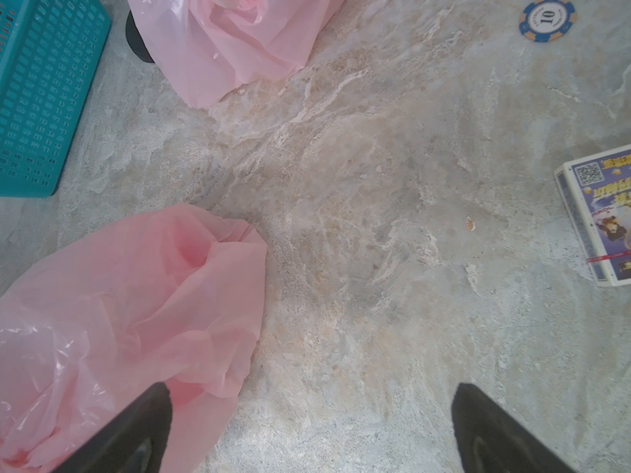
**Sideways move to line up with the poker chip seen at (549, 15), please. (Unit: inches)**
8.3 in to the right

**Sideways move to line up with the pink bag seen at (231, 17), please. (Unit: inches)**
2.9 in to the left

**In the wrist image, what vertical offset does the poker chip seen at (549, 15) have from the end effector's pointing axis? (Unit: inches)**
5.2 in up

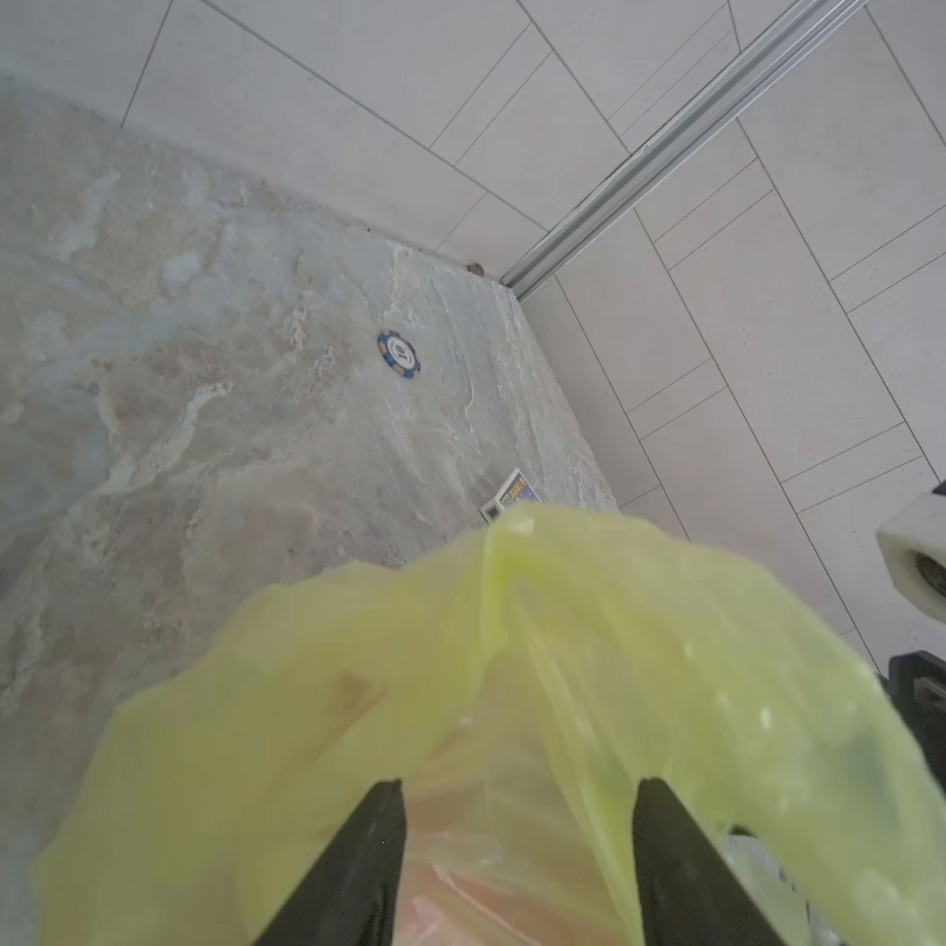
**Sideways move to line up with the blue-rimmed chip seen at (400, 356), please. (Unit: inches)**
3.7 in to the left

